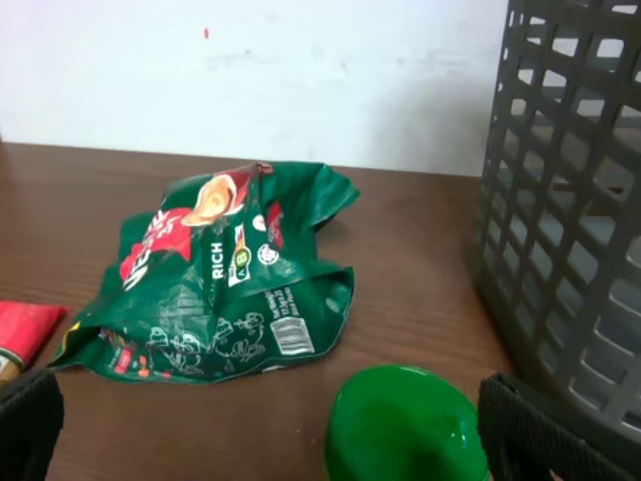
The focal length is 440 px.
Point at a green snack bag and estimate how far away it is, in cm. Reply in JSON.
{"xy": [219, 306], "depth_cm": 27.3}
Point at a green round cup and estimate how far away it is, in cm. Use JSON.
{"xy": [403, 436], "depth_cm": 18.0}
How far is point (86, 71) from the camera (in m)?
0.610
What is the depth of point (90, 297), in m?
0.377
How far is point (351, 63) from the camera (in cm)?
53.9
